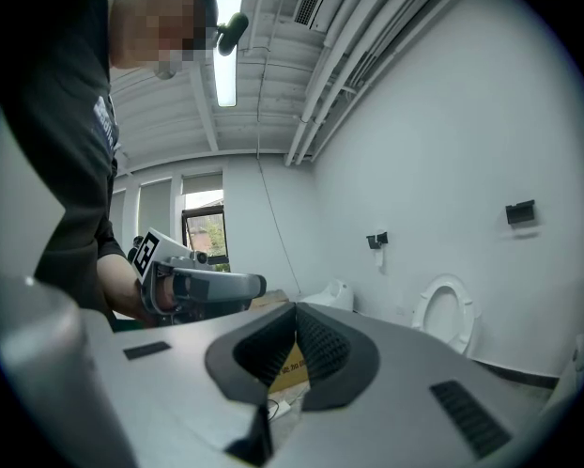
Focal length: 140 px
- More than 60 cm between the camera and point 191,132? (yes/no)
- Yes
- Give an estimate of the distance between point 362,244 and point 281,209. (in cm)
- 127.8 cm
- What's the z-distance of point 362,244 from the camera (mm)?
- 1501 mm
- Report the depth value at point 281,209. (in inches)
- 84.9 in
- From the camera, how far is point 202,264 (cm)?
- 19.6 cm
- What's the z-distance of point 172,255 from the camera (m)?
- 0.161 m
